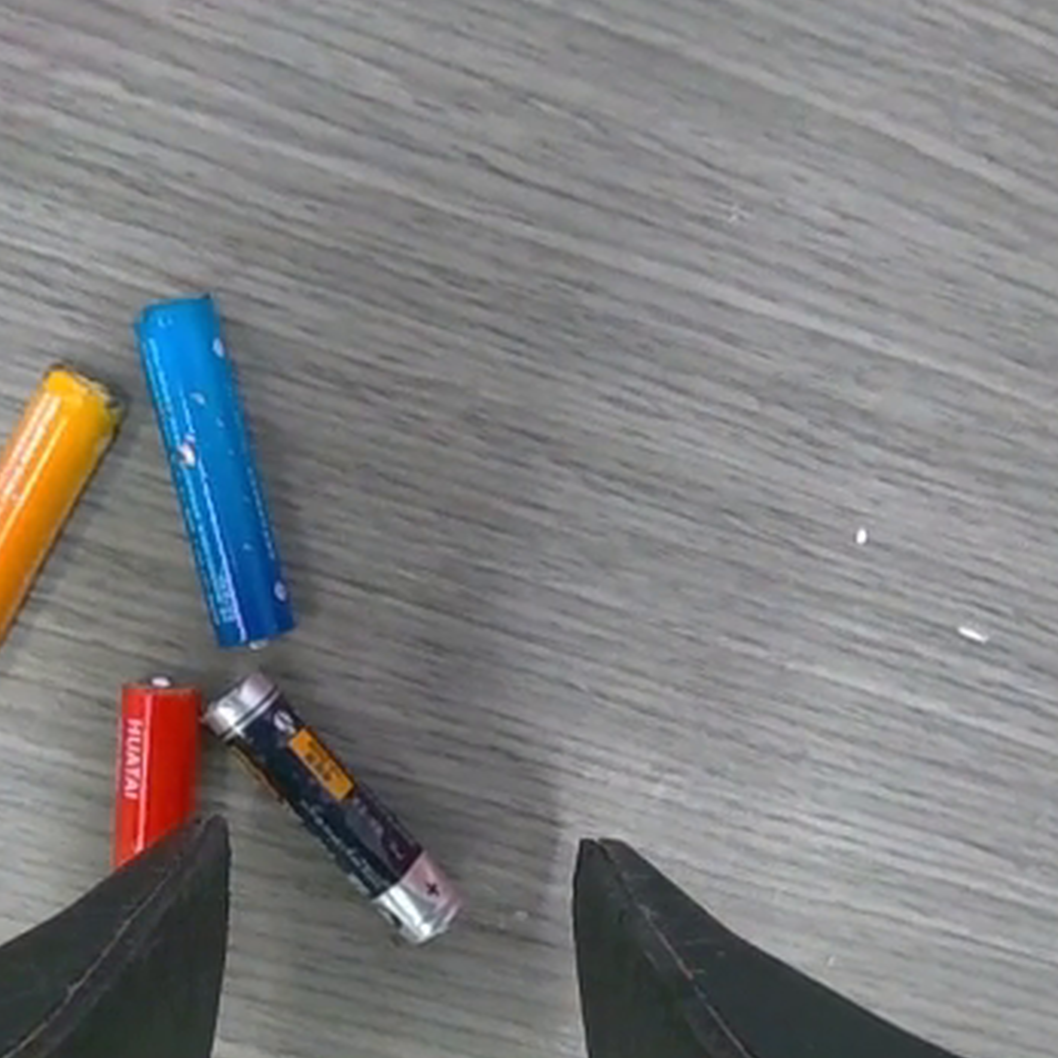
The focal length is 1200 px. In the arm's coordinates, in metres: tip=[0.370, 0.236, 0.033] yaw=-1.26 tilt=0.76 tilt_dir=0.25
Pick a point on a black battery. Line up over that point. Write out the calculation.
Black battery: pixel (330, 809)
Where the gripper would land: (394, 843)
Error right in the picture: about -0.009 m
Error up in the picture: about 0.005 m
Picture right, in the arm's axes = (cos(yaw), sin(yaw)) = (cos(-1.26), sin(-1.26)) = (0.306, -0.952)
Picture up, in the arm's axes = (-sin(yaw), cos(yaw)) = (0.952, 0.306)
Move = error right * picture right + error up * picture up = -0.009 * (0.306, -0.952) + 0.005 * (0.952, 0.306) = (0.002, 0.010) m
Target = tip + move = (0.370, 0.236) + (0.002, 0.010) = (0.372, 0.246) m
Length of the move = sqrt(0.002^2 + 0.010^2) = 0.010 m
Lined up before moving (within 0.02 m)? 0.010 < 0.02, so yes
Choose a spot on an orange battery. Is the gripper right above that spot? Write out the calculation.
Orange battery: pixel (7, 532)
Where the gripper would land: (394, 843)
Error right in the picture: about -0.048 m
Error up in the picture: about 0.040 m
Picture right, in the arm's axes = (cos(yaw), sin(yaw)) = (cos(-1.26), sin(-1.26)) = (0.306, -0.952)
Picture up, in the arm's axes = (-sin(yaw), cos(yaw)) = (0.952, 0.306)
Move = error right * picture right + error up * picture up = -0.048 * (0.306, -0.952) + 0.040 * (0.952, 0.306) = (0.023, 0.058) m
Target = tip + move = (0.370, 0.236) + (0.023, 0.058) = (0.393, 0.294) m
Length of the move = sqrt(0.023^2 + 0.058^2) = 0.062 m
Lined up (within 0.02 m)? 0.062 >= 0.02, so no
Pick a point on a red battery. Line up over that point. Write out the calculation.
Red battery: pixel (153, 763)
Where the gripper would land: (394, 843)
Error right in the picture: about -0.031 m
Error up in the picture: about 0.011 m
Picture right, in the arm's axes = (cos(yaw), sin(yaw)) = (cos(-1.26), sin(-1.26)) = (0.306, -0.952)
Picture up, in the arm's axes = (-sin(yaw), cos(yaw)) = (0.952, 0.306)
Move = error right * picture right + error up * picture up = -0.031 * (0.306, -0.952) + 0.011 * (0.952, 0.306) = (0.001, 0.033) m
Target = tip + move = (0.370, 0.236) + (0.001, 0.033) = (0.371, 0.269) m
Length of the move = sqrt(0.001^2 + 0.033^2) = 0.033 m
Lined up before moving (within 0.02 m)? 0.033 >= 0.02, so no
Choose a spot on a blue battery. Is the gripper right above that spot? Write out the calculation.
Blue battery: pixel (211, 471)
Where the gripper would land: (394, 843)
Error right in the picture: about -0.024 m
Error up in the picture: about 0.047 m
Picture right, in the arm's axes = (cos(yaw), sin(yaw)) = (cos(-1.26), sin(-1.26)) = (0.306, -0.952)
Picture up, in the arm's axes = (-sin(yaw), cos(yaw)) = (0.952, 0.306)
Move = error right * picture right + error up * picture up = -0.024 * (0.306, -0.952) + 0.047 * (0.952, 0.306) = (0.037, 0.037) m
Target = tip + move = (0.370, 0.236) + (0.037, 0.037) = (0.407, 0.273) m
Length of the move = sqrt(0.037^2 + 0.037^2) = 0.052 m
Lined up (within 0.02 m)? 0.052 >= 0.02, so no
